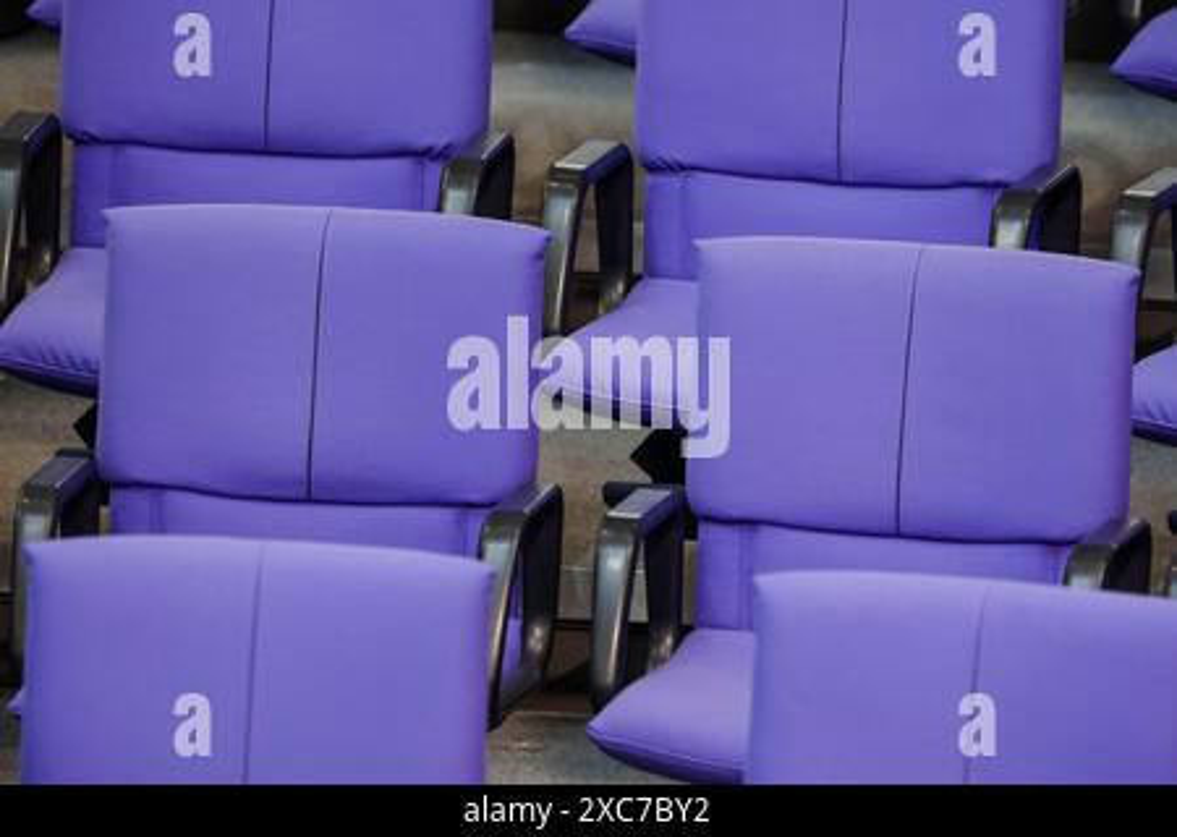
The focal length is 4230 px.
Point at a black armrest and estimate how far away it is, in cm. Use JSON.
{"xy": [532, 576], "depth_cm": 478.2}
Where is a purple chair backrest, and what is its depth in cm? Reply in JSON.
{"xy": [252, 665], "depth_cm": 404.1}
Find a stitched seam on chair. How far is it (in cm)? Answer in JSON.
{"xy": [906, 391], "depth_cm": 468.3}
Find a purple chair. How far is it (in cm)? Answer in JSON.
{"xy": [869, 459], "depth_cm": 470.5}
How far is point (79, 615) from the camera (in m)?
4.063
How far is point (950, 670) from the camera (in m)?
4.018
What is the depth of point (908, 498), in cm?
471.3
